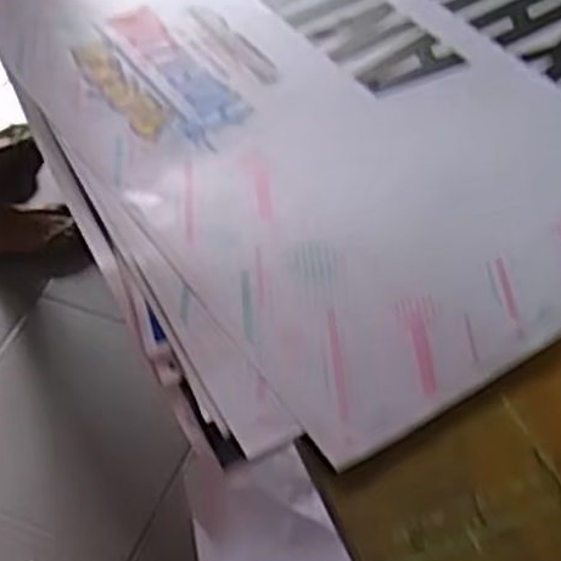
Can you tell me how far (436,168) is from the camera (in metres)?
0.53

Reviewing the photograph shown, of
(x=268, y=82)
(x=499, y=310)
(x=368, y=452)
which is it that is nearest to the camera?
(x=368, y=452)

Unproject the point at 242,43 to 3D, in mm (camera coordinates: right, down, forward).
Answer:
(-26, -162, 636)

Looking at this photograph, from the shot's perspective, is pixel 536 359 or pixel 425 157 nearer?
pixel 536 359

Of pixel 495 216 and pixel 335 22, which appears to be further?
pixel 335 22

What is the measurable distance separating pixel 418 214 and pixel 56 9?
0.34 meters

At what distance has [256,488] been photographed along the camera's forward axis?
4.485 ft

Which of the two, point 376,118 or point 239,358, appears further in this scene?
point 376,118

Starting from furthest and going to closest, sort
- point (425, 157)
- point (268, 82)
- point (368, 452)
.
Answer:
point (268, 82), point (425, 157), point (368, 452)

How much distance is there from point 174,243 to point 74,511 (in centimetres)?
103.7

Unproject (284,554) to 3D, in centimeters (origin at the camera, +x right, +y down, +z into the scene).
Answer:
(0.5, 39.4, 131.9)

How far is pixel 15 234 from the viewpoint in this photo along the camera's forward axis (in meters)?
1.76

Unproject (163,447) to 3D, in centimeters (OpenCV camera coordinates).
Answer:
(-18.4, 26.2, 144.3)

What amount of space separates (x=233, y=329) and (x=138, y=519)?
40.04 inches

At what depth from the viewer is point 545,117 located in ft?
1.86

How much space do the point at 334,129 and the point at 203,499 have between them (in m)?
0.94

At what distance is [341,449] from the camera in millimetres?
430

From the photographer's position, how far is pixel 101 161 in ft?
1.86

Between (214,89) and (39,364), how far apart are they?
1137 millimetres

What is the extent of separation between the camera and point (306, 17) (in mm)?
646

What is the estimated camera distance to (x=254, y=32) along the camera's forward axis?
0.64 m

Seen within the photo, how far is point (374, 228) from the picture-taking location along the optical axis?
508 millimetres

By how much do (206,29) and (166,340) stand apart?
26.6cm
